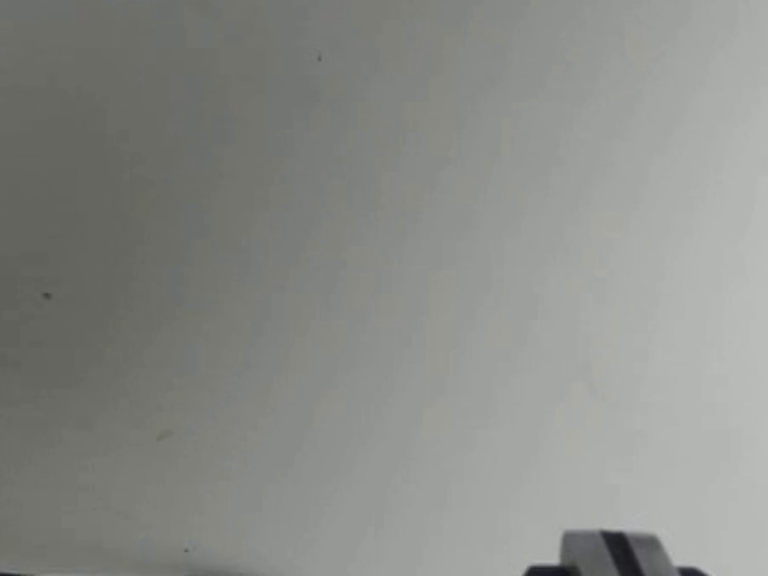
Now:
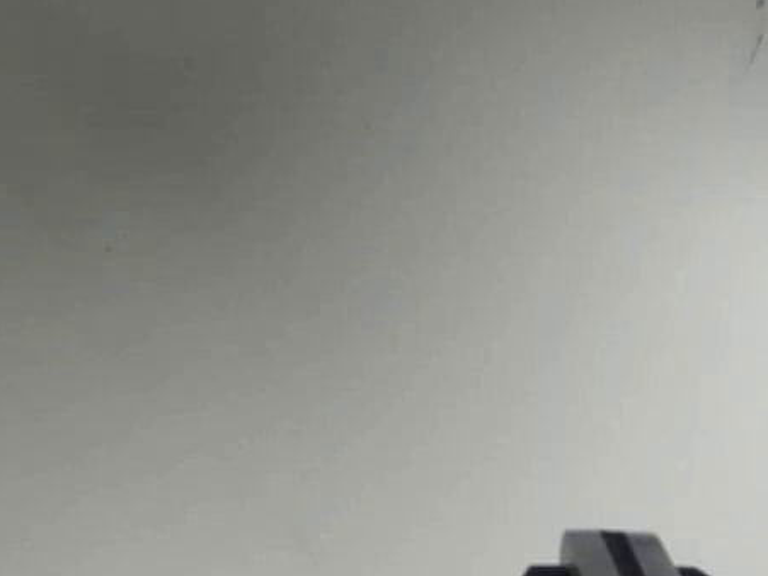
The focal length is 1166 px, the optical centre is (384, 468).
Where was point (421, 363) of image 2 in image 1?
[712, 135]
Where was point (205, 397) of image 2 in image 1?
[453, 228]
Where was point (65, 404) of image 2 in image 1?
[291, 266]
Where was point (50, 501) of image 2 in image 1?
[288, 387]
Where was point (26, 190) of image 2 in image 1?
[213, 6]
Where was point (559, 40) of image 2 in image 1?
out of view
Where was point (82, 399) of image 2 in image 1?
[310, 257]
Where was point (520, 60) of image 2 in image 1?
out of view
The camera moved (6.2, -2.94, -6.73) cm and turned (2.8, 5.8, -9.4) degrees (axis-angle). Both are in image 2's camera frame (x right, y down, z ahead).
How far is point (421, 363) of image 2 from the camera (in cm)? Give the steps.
In image 1: (712, 135)
Lens distortion: small
Corrected for the turn = (712, 135) rotated by (-2.8, -5.8, 9.4) degrees = (628, 249)
Disparity in x = 628 - 421 = 207 px
Pixels from centre = 628 - 384 = 244 px
Depth = (focal length * move right - pixels from centre * move ahead) / disparity = (1166 * 6.2 - 244 * (-6.73)) / 207 = (7229.2 - (-1642.12)) / 207 = 8871.32 / 207 = 42.9 cm
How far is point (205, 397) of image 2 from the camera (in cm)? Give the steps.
In image 1: (453, 228)
Lens distortion: small
Corrected for the turn = (453, 228) rotated by (-2.8, -5.8, 9.4) degrees = (369, 292)
Disparity in x = 369 - 205 = 164 px
Pixels from centre = 369 - 384 = -15 px
Depth = (focal length * move right - pixels from centre * move ahead) / disparity = (1166 * 6.2 - (-15) * (-6.73)) / 164 = (7229.2 - 100.95) / 164 = 7128.25 / 164 = 43.5 cm
